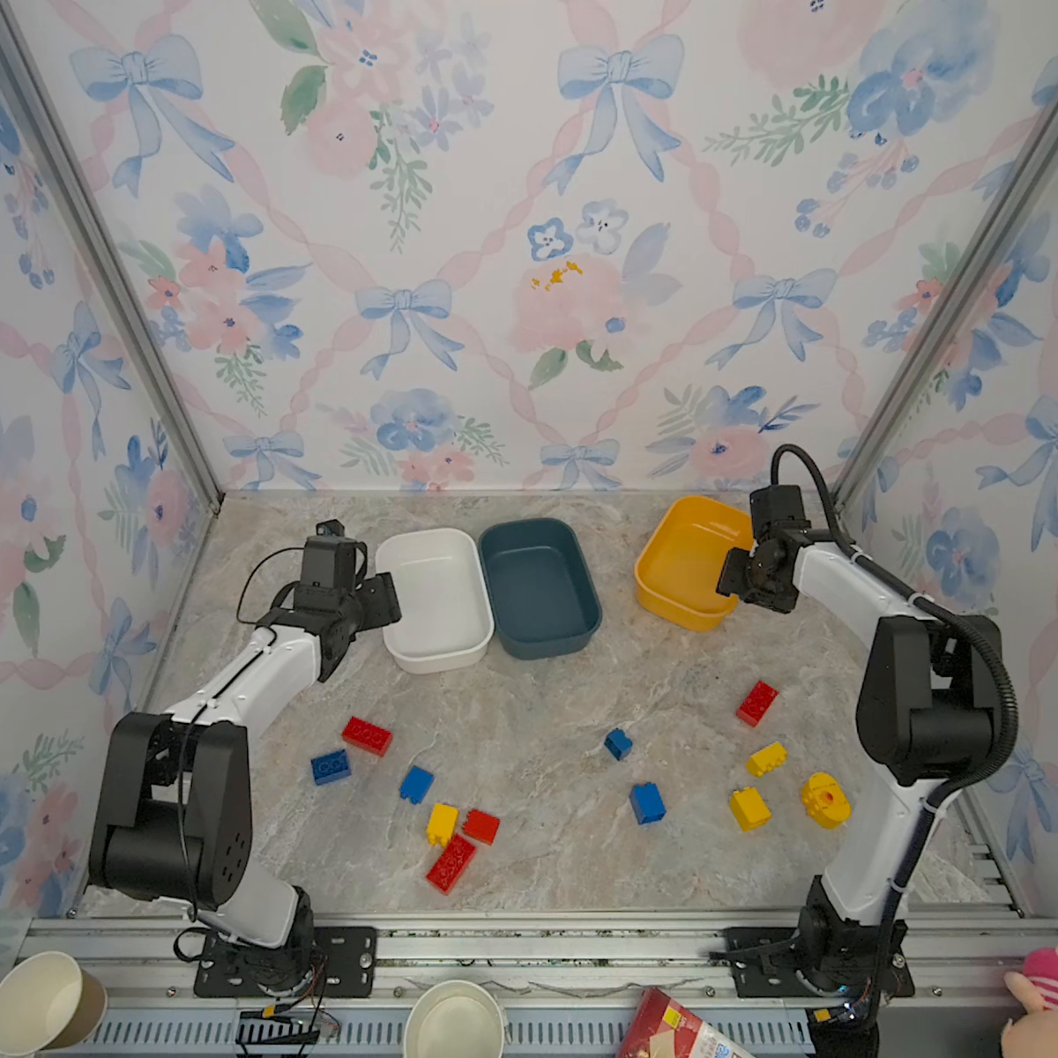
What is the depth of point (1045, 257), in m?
0.823
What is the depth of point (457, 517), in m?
1.201
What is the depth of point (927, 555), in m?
1.038
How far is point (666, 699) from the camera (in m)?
0.974
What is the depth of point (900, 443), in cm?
111.5
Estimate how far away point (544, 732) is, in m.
0.940
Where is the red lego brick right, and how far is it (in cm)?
(756, 706), 94.3 cm
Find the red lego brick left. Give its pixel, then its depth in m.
(366, 734), 0.911 m
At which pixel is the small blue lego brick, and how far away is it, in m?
(619, 745), 0.896 m
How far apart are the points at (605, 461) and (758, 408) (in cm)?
27.4
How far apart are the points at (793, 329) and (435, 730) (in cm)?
81.2
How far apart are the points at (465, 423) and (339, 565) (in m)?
0.499
